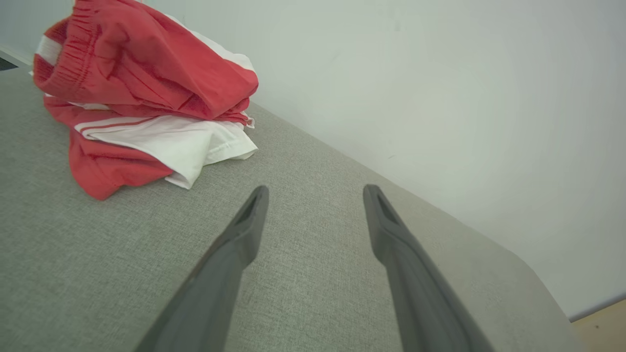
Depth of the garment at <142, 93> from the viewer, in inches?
7.6 inches
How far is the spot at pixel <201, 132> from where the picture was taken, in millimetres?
227 millimetres
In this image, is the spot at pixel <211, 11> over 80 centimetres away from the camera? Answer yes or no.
no
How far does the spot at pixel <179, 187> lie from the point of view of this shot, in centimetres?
21.7 centimetres
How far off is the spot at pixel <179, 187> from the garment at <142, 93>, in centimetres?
8.6 centimetres
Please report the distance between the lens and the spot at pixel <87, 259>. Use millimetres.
150 millimetres
